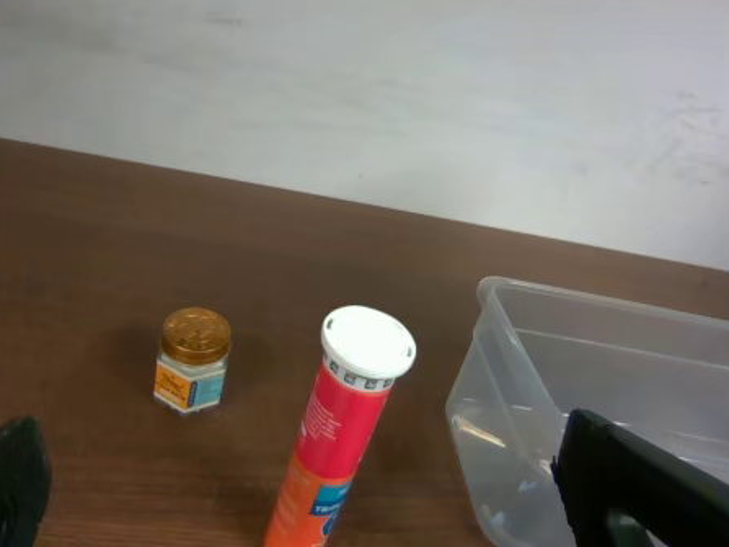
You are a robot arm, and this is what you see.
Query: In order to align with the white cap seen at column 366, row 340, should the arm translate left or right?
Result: Right
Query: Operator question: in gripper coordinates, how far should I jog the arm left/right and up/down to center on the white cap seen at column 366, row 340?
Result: 0.8 inches to the right, then 1.3 inches down
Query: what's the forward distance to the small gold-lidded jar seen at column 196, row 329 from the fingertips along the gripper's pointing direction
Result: 7.1 inches
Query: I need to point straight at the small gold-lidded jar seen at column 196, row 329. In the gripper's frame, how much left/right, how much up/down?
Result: 2.5 inches to the left, then 3.8 inches down
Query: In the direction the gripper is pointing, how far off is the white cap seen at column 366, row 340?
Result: 3.1 inches
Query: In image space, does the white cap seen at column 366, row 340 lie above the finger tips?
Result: Yes
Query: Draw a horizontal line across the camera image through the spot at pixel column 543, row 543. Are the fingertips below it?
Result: No
